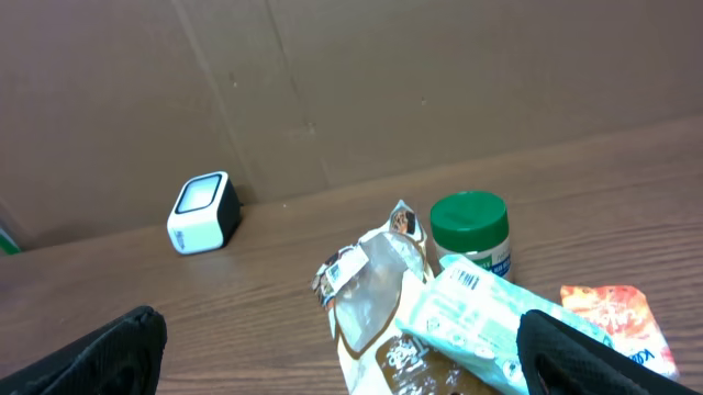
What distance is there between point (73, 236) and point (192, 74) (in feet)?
1.834

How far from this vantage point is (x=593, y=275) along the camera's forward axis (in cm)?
31.6

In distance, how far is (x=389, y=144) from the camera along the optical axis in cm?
61.5

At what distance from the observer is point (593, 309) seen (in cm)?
25.8

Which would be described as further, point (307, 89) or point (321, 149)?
point (321, 149)

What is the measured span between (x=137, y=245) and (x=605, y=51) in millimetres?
847

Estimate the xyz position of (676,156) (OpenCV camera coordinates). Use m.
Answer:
(0.412, -0.050, 0.444)

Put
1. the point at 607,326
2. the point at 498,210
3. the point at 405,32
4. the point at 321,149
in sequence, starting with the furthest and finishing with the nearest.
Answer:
the point at 321,149
the point at 405,32
the point at 498,210
the point at 607,326

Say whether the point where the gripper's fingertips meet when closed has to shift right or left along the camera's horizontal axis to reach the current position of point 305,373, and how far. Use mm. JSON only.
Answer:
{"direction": "left", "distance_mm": 37}

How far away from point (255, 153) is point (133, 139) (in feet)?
0.812

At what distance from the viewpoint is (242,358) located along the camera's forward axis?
1.146 feet

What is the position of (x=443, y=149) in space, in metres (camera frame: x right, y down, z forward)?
(0.161, -0.079, 0.606)

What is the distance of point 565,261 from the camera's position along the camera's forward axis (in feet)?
1.122

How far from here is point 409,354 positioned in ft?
0.819

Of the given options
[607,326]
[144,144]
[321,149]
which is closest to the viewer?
[607,326]

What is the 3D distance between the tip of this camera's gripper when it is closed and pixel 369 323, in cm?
23.0

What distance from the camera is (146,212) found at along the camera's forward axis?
77.1cm

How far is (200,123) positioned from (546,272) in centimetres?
58.9

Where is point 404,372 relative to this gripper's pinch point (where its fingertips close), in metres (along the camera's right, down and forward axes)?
(0.039, 0.087, 0.150)

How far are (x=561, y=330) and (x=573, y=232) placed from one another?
0.354m

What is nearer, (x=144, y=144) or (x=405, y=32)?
(x=405, y=32)

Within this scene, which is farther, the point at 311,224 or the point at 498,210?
the point at 311,224

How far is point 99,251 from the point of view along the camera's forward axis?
70.2 cm

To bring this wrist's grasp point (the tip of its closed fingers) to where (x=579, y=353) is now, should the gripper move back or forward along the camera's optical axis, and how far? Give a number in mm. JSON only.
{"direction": "back", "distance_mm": 24}

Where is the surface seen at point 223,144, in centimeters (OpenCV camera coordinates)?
(-23.2, -9.6, 66.1)

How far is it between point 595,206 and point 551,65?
0.782 ft

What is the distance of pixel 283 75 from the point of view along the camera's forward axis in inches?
22.92
